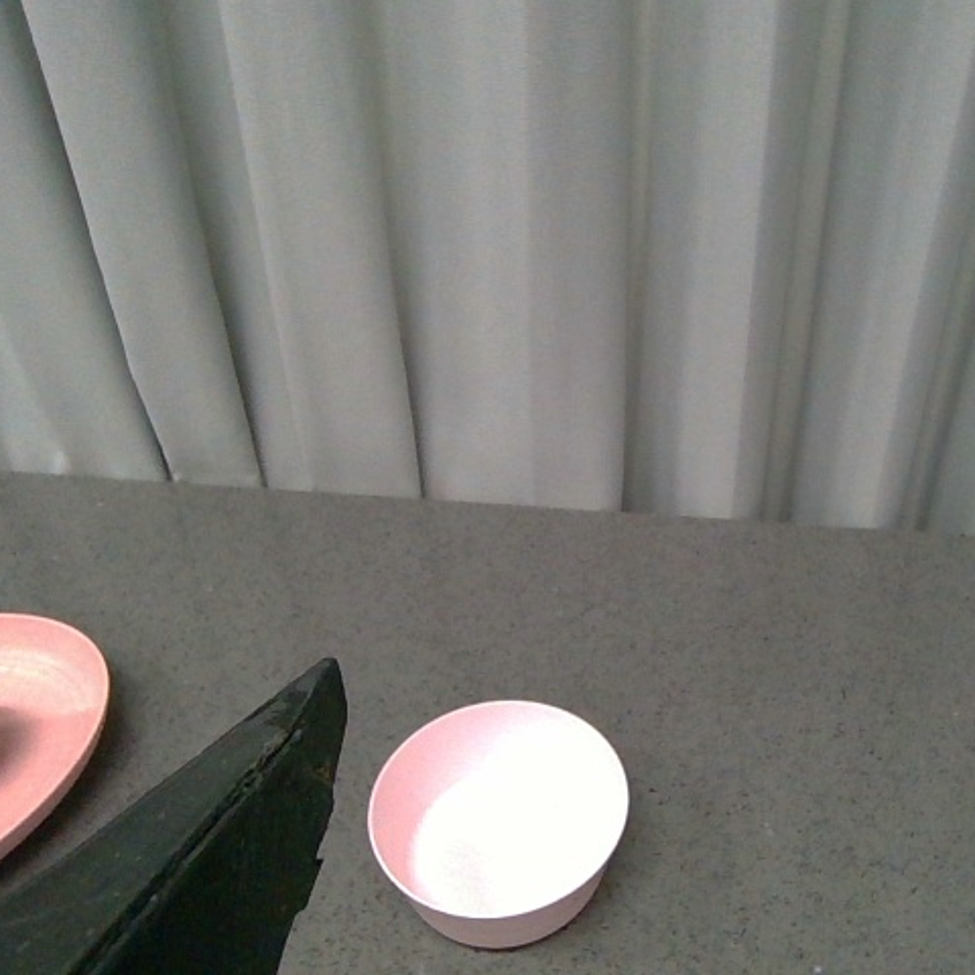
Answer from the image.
[request] How far must the end effector move forward until its tips are level with the bowl at (500, 807)? (in centimeters)
[reply] Estimated 21.7 cm.
[request] how much to nudge the hand left or right for the bowl at (500, 807)
(in centimeters)
[reply] 5.9 cm to the left to line up with the bowl at (500, 807).
[request] Which way, up or down in the wrist camera picture, should the jaws move so they point straight at the bowl at (500, 807)?
[reply] That's a move down.
